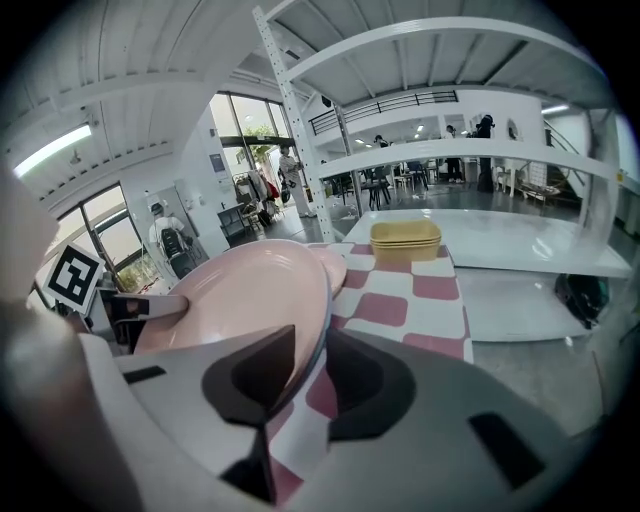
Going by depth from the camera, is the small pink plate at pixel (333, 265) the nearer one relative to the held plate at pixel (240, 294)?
No.
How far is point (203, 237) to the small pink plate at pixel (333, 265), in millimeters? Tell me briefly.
roughly 3037mm
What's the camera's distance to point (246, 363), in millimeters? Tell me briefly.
Approximately 59mm.
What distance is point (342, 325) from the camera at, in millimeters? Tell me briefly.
228mm.
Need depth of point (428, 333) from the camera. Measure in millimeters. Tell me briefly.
Roughly 165mm.
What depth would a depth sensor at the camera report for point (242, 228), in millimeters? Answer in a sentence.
The camera is 3515mm from point (242, 228).
